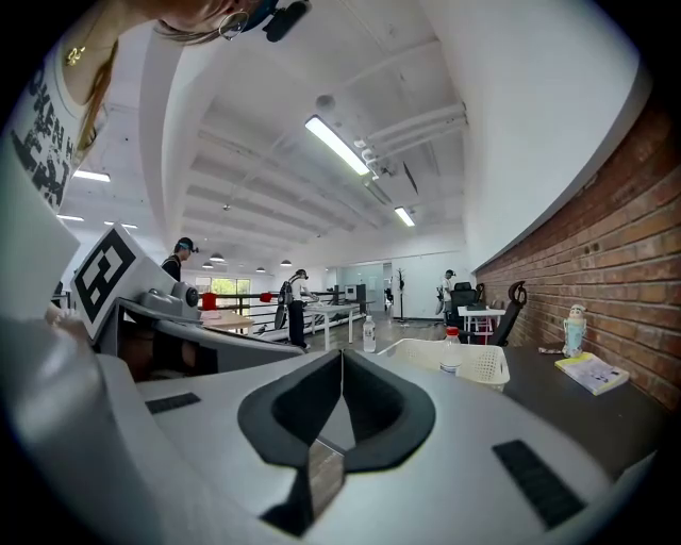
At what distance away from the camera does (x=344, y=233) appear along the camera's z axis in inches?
265.42

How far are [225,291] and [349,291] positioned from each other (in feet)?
15.83

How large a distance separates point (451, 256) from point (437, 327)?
2182mm

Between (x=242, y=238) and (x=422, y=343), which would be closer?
(x=422, y=343)

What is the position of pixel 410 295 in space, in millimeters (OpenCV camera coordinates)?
(2250, 795, 5097)

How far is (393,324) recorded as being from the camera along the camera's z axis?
4773 mm

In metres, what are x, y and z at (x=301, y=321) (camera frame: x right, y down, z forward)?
(-0.776, 0.958, 2.926)

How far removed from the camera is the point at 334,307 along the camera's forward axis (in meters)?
3.15

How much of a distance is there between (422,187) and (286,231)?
16.347 ft

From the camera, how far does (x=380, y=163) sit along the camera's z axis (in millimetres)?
2127

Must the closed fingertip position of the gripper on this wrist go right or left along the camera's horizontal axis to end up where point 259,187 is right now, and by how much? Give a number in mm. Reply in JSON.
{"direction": "left", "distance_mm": 2028}

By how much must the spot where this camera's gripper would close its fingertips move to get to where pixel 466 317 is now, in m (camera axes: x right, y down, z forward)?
(1.992, 0.688, 2.049)

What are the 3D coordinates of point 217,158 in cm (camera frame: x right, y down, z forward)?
(-249.2, -226.5, 232.8)

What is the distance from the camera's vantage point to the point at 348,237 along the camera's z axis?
663.7 centimetres

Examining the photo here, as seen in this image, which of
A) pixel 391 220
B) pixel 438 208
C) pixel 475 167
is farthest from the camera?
pixel 391 220

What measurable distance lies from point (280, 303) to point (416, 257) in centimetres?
436.6

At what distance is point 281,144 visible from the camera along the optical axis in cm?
217.8

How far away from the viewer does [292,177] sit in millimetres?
3015

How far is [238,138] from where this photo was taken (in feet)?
6.27

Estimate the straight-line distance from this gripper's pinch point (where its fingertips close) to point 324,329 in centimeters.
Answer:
467.4

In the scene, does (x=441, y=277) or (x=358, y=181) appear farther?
(x=441, y=277)

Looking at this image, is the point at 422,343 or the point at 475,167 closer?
the point at 422,343

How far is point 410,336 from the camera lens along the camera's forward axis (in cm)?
332.5

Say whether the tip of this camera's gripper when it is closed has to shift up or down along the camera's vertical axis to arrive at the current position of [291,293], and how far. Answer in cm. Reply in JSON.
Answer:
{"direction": "down", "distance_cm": 35.9}

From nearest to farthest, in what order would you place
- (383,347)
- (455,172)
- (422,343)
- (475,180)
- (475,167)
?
(422,343) < (383,347) < (475,167) < (475,180) < (455,172)

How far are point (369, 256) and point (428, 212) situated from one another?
261.6 centimetres

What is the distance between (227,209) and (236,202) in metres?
1.08
